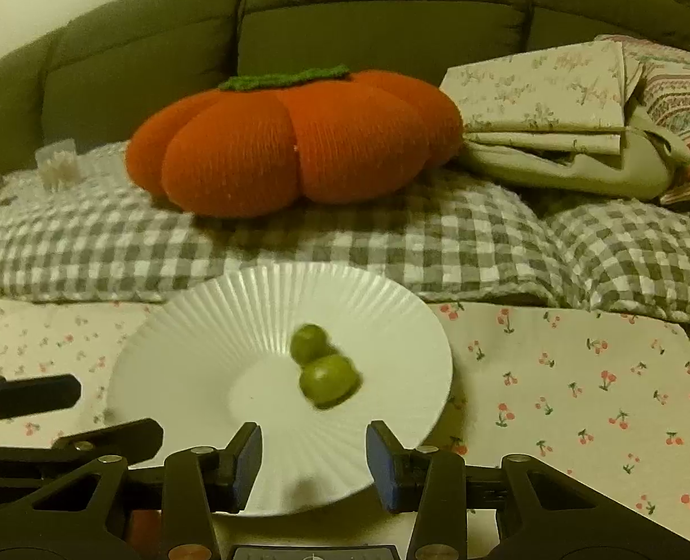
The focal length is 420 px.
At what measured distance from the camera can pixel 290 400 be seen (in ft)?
0.850

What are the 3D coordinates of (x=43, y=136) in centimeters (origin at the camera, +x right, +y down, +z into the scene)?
(-79.3, -42.0, 87.5)

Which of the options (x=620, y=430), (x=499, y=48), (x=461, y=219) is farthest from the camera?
(x=499, y=48)

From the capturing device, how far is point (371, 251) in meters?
0.349

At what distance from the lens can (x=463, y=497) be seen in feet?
0.234

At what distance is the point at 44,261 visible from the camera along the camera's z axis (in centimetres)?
38.3

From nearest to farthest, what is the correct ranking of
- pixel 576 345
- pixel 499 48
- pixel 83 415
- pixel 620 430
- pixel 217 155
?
1. pixel 620 430
2. pixel 83 415
3. pixel 576 345
4. pixel 217 155
5. pixel 499 48

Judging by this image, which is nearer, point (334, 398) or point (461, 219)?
point (334, 398)

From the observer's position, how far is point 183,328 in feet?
0.945

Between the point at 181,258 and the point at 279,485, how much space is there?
24.6cm

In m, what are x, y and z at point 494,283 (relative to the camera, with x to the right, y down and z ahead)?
(0.115, 0.001, 0.310)

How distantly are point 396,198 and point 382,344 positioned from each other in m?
0.174

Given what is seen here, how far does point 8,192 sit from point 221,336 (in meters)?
0.821

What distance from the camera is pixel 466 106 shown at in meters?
0.525

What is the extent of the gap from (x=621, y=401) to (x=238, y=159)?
338mm

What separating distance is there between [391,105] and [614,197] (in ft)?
0.936

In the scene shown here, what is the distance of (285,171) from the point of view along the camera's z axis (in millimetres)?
331

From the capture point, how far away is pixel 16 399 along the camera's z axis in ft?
0.457

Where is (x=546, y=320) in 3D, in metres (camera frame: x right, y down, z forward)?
(0.151, 0.027, 0.290)

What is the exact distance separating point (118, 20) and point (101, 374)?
98.0 cm

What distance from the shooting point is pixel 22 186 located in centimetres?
71.6

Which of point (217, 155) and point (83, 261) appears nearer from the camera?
point (217, 155)
